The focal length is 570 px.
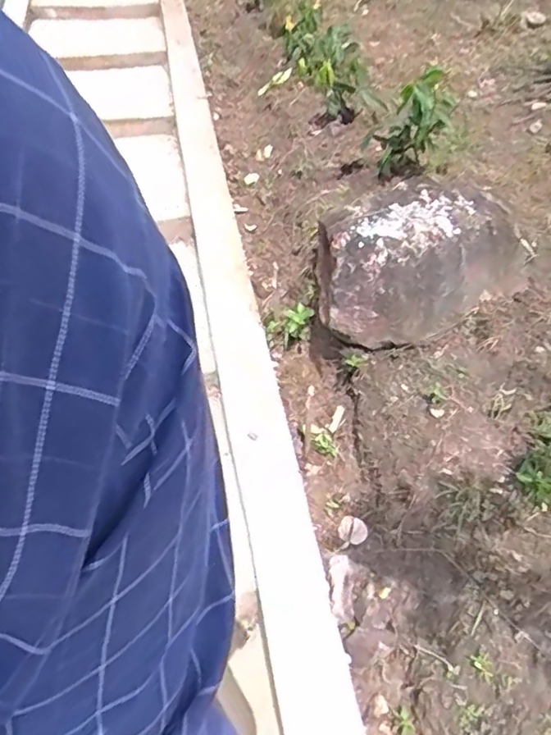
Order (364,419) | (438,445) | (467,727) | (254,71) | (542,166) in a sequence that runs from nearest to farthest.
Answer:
(467,727) < (438,445) < (364,419) < (542,166) < (254,71)

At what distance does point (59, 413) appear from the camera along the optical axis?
0.125 meters

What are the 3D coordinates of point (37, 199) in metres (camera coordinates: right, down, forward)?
(-0.048, -0.034, 0.115)

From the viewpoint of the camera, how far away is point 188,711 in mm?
241

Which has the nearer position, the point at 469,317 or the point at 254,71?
the point at 469,317

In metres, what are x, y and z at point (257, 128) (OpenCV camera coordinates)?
(-0.076, -0.990, 2.346)

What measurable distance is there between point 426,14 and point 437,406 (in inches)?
75.56

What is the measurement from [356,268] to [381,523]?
0.567 metres

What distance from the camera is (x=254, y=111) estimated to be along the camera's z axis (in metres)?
2.443

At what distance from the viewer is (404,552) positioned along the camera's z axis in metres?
1.193

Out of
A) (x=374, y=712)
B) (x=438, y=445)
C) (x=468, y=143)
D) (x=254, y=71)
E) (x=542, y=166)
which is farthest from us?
(x=254, y=71)

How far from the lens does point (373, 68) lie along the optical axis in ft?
8.014

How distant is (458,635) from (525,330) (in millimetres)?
684

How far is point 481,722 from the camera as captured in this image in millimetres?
959

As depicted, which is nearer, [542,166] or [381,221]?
[381,221]

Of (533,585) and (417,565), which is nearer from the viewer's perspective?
(533,585)

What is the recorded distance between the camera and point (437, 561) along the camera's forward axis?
44.46 inches

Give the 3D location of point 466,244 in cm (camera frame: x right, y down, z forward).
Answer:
(43.9, -28.3, 130.0)

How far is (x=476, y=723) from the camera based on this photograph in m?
0.962

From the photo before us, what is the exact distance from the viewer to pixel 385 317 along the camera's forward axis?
1.327m

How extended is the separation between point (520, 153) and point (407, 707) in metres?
1.493

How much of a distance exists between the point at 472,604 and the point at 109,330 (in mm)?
1110

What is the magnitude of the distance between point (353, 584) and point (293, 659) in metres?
0.194
